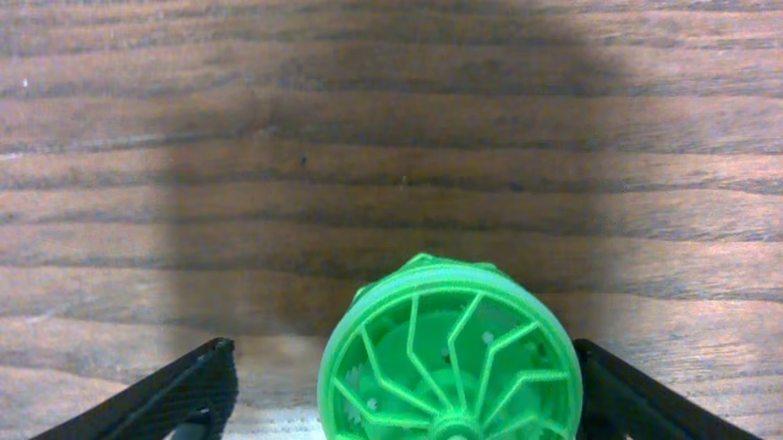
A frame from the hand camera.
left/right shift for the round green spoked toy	1.1 centimetres to the right
